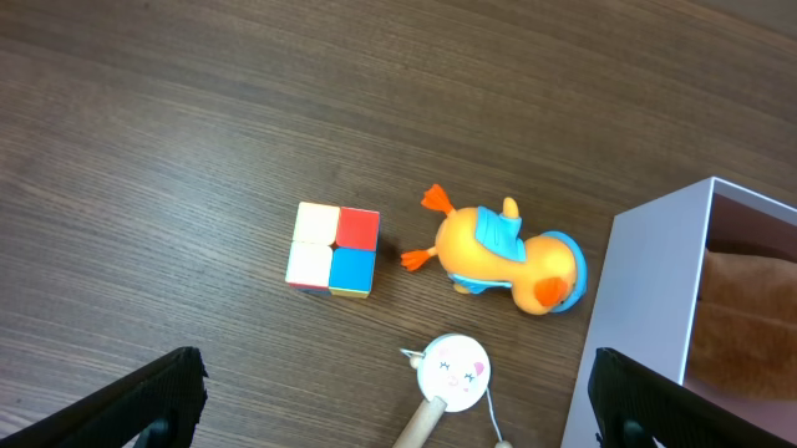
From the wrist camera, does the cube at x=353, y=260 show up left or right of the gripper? Left
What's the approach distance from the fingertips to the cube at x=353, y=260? About 133 mm
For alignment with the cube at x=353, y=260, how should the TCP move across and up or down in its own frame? 26 mm left, then 51 mm down
